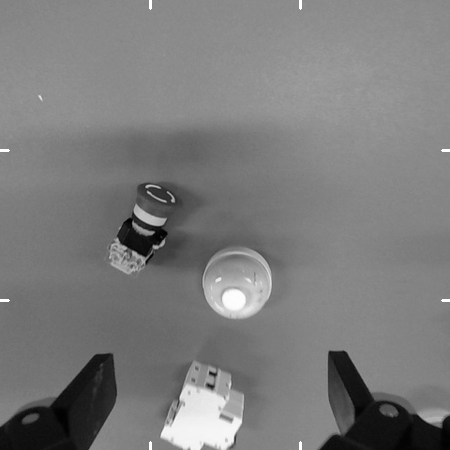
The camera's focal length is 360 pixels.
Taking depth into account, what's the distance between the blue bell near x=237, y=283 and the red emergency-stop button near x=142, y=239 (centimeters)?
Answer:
8.9 centimetres.
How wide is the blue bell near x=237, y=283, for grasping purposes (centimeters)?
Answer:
6.1 centimetres.
